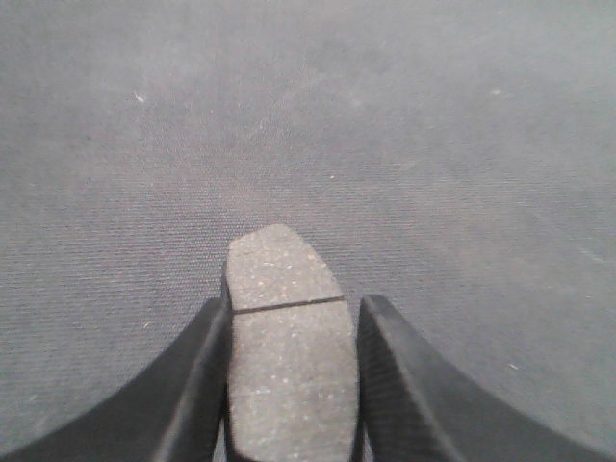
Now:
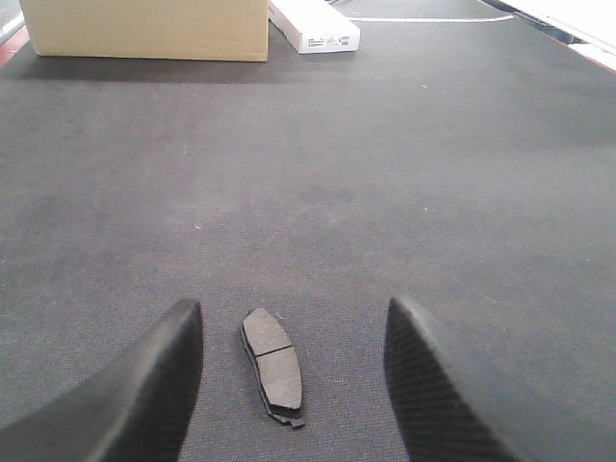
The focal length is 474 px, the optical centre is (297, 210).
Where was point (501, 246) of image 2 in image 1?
[607, 164]
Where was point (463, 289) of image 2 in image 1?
[549, 235]
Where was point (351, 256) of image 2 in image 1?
[381, 167]
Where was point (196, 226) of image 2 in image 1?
[139, 98]
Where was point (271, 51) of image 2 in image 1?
out of view
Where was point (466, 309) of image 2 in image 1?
[553, 271]
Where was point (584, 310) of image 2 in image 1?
out of view
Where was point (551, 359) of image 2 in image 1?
out of view
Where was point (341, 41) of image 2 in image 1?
out of view
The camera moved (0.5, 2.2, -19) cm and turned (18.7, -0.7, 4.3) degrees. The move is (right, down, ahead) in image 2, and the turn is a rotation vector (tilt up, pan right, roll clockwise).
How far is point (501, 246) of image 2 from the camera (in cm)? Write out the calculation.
Match in image 1: (607, 164)
Lens distortion: small
Corrected for the turn = (607, 164) rotated by (-18.7, 0.7, -4.3) degrees = (621, 297)
Shift in x = 621 - 501 = 120 px
Pixels from centre = 621 - 297 = 324 px
Depth = (focal length * move right - pixels from centre * move ahead) / shift = (474 * 0.5 - 324 * (-19)) / 120 = (237 - (-6156)) / 120 = 6393 / 120 = 53.3 cm
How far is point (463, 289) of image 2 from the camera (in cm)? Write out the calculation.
Match in image 1: (549, 235)
Lens distortion: small
Corrected for the turn = (549, 235) rotated by (-18.7, 0.7, -4.3) degrees = (581, 378)
Shift in x = 581 - 463 = 118 px
Pixels from centre = 581 - 297 = 284 px
Depth = (focal length * move right - pixels from centre * move ahead) / shift = (474 * 0.5 - 284 * (-19)) / 118 = (237 - (-5396)) / 118 = 5633 / 118 = 47.7 cm
